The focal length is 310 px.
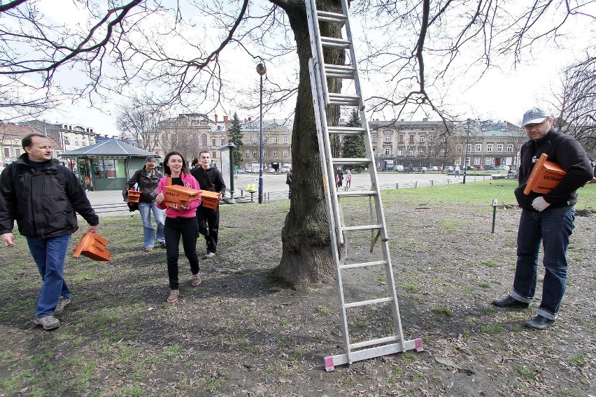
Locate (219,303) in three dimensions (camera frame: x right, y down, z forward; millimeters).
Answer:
(-950, 1271, 3740)

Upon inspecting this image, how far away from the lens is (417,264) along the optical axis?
5188 millimetres

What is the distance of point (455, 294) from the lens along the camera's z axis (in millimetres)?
3943

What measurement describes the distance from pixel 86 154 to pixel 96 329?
24.5 metres

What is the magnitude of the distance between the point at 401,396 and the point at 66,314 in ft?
12.1

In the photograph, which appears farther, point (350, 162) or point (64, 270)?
point (64, 270)

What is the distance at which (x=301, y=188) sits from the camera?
4051 mm

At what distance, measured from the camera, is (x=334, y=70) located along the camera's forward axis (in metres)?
3.12

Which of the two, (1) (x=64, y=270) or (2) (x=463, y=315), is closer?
(2) (x=463, y=315)

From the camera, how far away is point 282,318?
3.33 meters

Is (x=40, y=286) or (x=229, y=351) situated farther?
(x=40, y=286)

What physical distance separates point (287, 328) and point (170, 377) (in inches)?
44.6

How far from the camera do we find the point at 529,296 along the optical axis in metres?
3.48

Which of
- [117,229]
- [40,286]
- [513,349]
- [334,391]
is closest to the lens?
[334,391]

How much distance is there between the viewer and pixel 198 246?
6.64 meters

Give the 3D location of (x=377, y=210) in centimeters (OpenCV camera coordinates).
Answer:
(72, 10, 280)

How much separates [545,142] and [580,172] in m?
0.48

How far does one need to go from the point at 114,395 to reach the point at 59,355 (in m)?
0.95

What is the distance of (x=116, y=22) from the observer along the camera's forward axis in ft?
17.0

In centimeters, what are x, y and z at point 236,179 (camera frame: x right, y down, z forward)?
(-809, -242, 4050)

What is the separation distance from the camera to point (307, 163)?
155 inches

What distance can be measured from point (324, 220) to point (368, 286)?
111 centimetres

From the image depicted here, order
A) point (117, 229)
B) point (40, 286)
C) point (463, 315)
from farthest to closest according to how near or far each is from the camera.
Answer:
point (117, 229) → point (40, 286) → point (463, 315)
